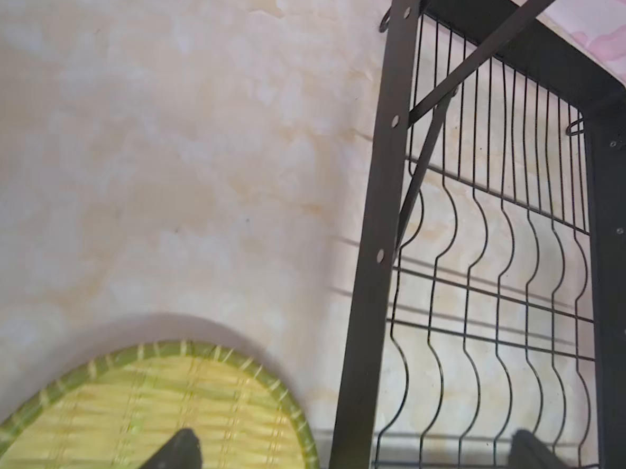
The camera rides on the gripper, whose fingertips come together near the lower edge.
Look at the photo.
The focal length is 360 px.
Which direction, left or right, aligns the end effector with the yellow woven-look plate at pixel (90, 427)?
left
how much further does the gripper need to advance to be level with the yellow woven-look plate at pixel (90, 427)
roughly 6.8cm
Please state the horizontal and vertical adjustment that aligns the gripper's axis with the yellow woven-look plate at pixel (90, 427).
left by 13.5cm, then down by 7.5cm
